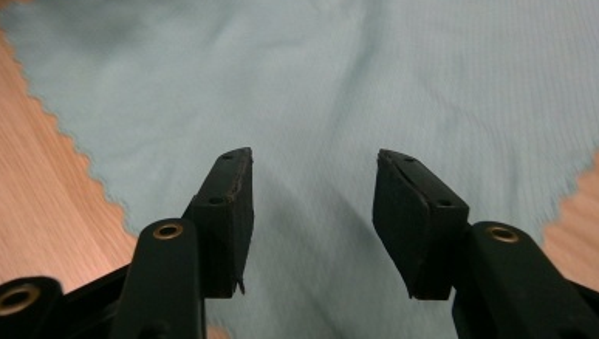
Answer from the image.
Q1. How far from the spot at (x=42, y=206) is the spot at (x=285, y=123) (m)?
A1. About 0.094 m.

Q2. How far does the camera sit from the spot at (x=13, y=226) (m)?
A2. About 0.113 m.

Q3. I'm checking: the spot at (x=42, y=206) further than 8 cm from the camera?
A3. Yes.

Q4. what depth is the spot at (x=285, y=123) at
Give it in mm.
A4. About 136 mm.

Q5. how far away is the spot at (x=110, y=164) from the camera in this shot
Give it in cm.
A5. About 12.6 cm.

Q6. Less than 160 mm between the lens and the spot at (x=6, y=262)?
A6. Yes.

